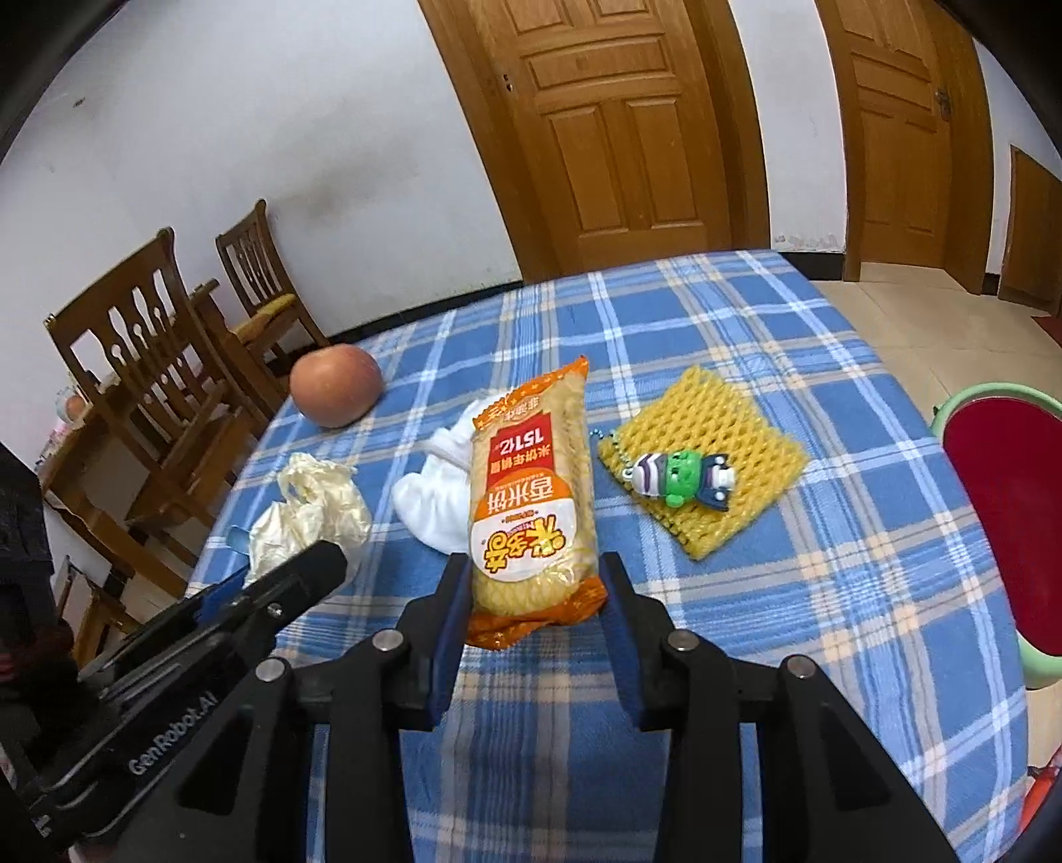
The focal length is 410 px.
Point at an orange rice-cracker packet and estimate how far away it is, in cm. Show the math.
Position in the image: (528, 505)
Edge pixels: (471, 508), (593, 499)
Size in pixels = sqrt((593 - 471)^2 + (508 - 499)^2) = 122 px
Physical size: about 3.9 cm
Distance = focal length * physical size / size in pixels = 410 * 3.9 / 122 = 13.1 cm
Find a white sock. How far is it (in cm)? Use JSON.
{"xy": [435, 492], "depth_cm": 18.3}
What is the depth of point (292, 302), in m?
1.44
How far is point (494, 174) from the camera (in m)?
1.17
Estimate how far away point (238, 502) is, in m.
0.30
